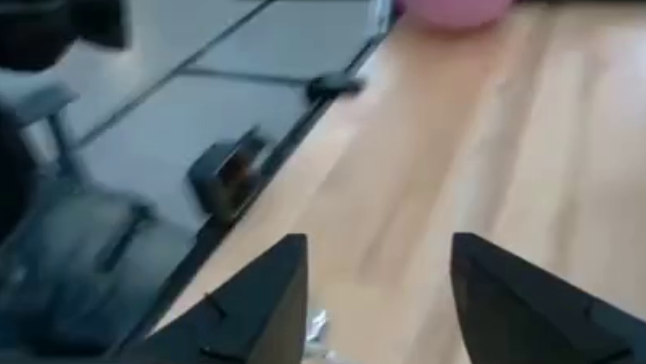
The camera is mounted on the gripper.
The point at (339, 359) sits 30 centimetres from the camera.
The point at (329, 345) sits 31 centimetres from the camera.
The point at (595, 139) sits 41 centimetres from the camera.
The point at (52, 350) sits 67 centimetres from the camera.
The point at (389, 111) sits 49 centimetres from the camera.
